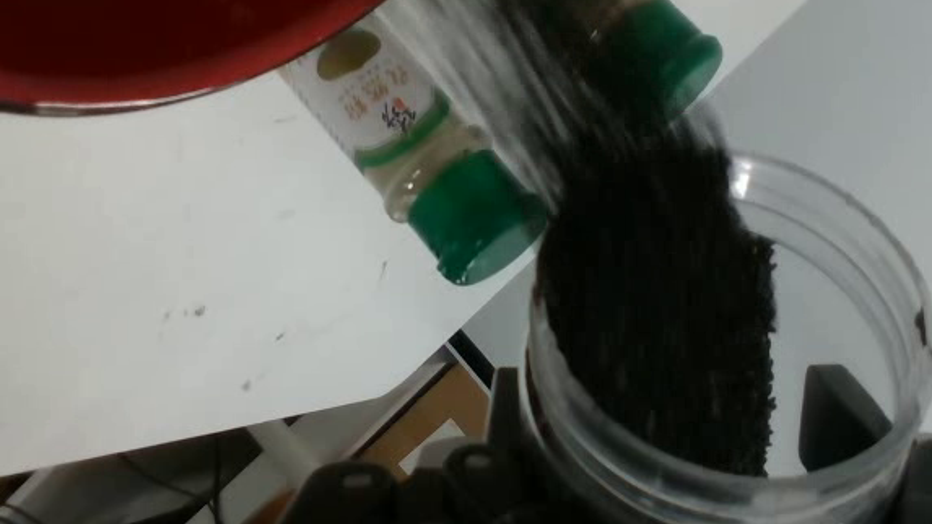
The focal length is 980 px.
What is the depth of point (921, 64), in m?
0.87
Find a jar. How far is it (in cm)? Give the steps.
Position in the image: (443, 183)
Endpoints: (372, 185), (459, 115)
Size in the image = sqrt((459 - 372)^2 + (185 - 115)^2) = 112 px
True size: about 3.2 cm
Depth = focal length * true size / size in the image = 980 * 3.2 / 112 = 28.0 cm
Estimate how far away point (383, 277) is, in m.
0.58
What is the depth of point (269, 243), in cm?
43.1
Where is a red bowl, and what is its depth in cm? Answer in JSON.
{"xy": [139, 4], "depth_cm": 19.0}
